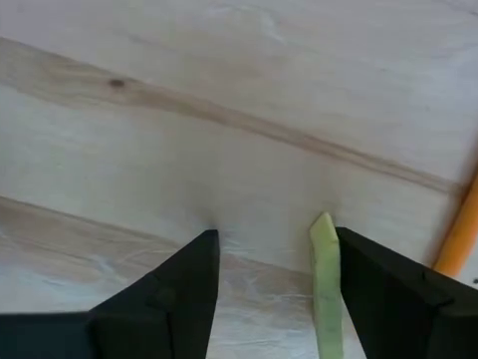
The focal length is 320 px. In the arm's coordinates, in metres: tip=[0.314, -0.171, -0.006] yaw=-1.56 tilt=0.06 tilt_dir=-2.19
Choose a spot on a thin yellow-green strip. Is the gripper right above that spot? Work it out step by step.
Thin yellow-green strip: pixel (324, 279)
Going straight down, the gripper lands at: (272, 237)
Gap right in the image ≈ 0.015 m
Gap up in the image ≈ -0.008 m
Image right, in the arm's axes = (cos(yaw), sin(yaw)) = (cos(-1.56), sin(-1.56)) = (0.011, -1.000)
Image up, in the arm's axes = (-sin(yaw), cos(yaw)) = (1.000, 0.011)
Move = gap right × image right + gap up × image up = 0.015 × (0.011, -1.000) + (-0.008) × (1.000, 0.011) = (-0.008, -0.015) m
Goal = tip + move = (0.314, -0.171) + (-0.008, -0.015) = (0.306, -0.186) m
Length of the move = √((-0.008)² + (-0.015)²) = 0.017 m
Lined up (within 0.02 m)? 0.017 < 0.02, so yes
